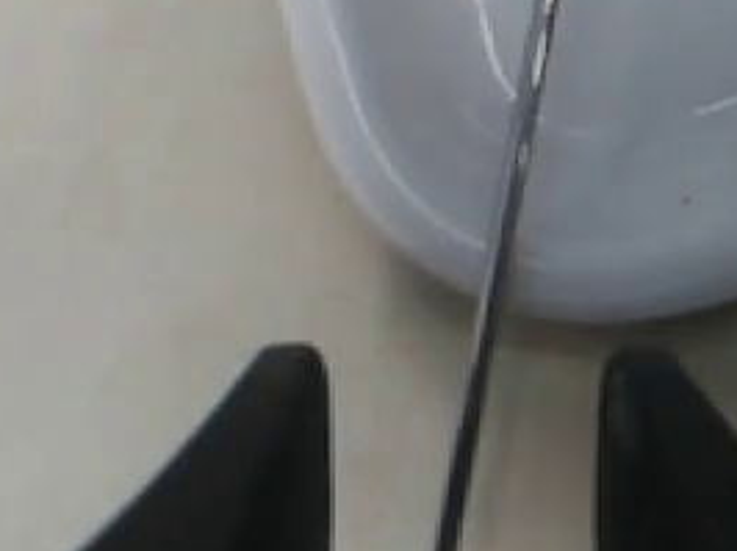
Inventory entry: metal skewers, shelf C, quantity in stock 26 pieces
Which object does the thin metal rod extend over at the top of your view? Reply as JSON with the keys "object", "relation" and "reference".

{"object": "thin metal rod", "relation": "over", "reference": "white dish"}

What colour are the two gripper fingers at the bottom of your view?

The gripper fingers are black.

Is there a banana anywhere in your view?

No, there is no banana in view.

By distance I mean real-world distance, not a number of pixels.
how far the spot at pixel column 397, row 106 from the spot at pixel column 392, row 444

approximately 0.036 metres

Let me check the distance from the spot at pixel column 162, row 430 to the metal skewer at column 527, row 101.

approximately 0.053 metres

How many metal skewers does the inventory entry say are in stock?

The entry says 26 pieces are in stock.

